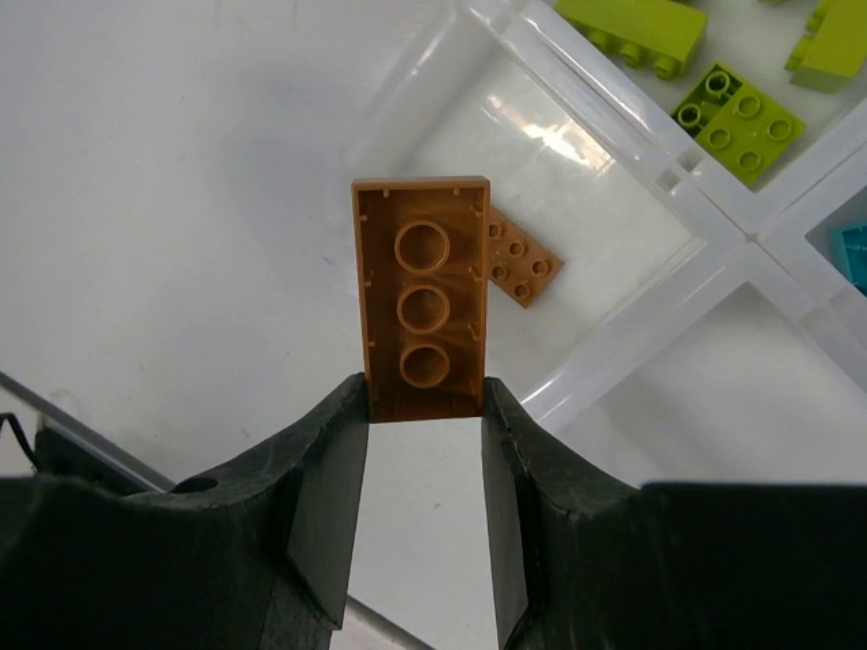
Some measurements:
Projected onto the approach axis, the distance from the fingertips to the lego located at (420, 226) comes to 1.5 centimetres.
